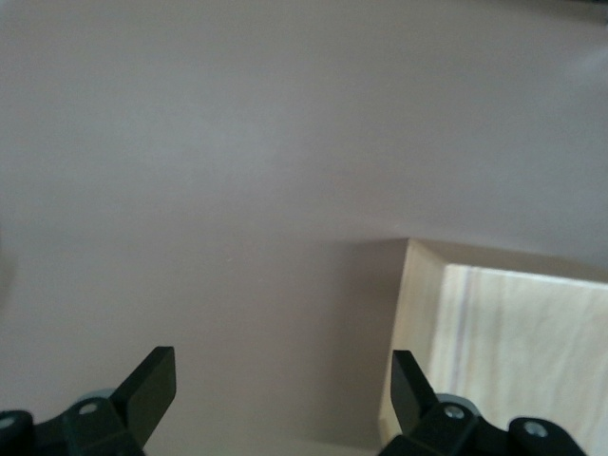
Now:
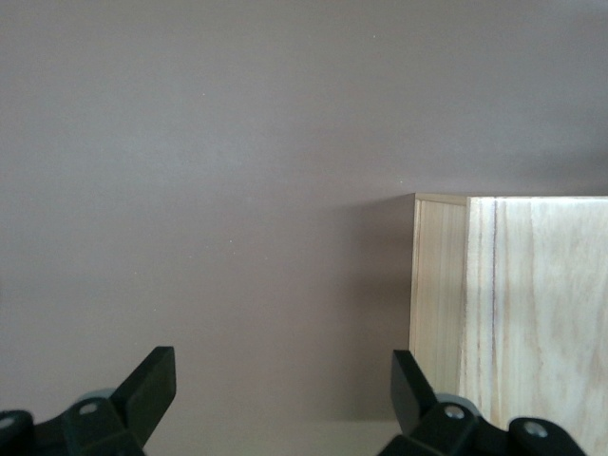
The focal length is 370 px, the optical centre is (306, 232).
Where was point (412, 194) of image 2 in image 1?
[406, 239]
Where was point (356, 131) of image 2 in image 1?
[360, 172]
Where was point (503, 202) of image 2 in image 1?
[478, 273]
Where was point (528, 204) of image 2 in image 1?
[501, 278]
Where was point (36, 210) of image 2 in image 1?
[58, 207]
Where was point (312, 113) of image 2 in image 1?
[320, 150]
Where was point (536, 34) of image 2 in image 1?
[546, 101]
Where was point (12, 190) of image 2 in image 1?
[40, 187]
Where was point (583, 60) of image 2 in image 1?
[590, 131]
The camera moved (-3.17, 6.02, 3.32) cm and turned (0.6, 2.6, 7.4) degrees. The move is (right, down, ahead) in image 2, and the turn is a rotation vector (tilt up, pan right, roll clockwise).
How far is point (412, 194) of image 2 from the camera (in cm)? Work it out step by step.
Same point in image 1: (406, 239)
Lens distortion: small
Without the rotation = (406, 239) rotated by (-0.6, -2.6, -7.4) degrees = (389, 231)
Shift in y = 231 - 194 = 37 px
Pixels from centre = 231 - 232 = -1 px
Depth = (focal length * move down - pixels from centre * move ahead) / shift = (370 * 6.02 - (-1) * 3.32) / 37 = (2227.4 - (-3.32)) / 37 = 2230.72 / 37 = 60.3 cm
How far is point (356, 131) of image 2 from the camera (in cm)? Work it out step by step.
Same point in image 1: (360, 172)
Lens distortion: small
Without the rotation = (360, 172) rotated by (-0.6, -2.6, -7.4) degrees = (335, 171)
Shift in y = 171 - 131 = 40 px
Pixels from centre = 171 - 232 = -61 px
Depth = (focal length * move down - pixels from centre * move ahead) / shift = (370 * 6.02 - (-61) * 3.32) / 40 = (2227.4 - (-202.52)) / 40 = 2429.92 / 40 = 60.7 cm
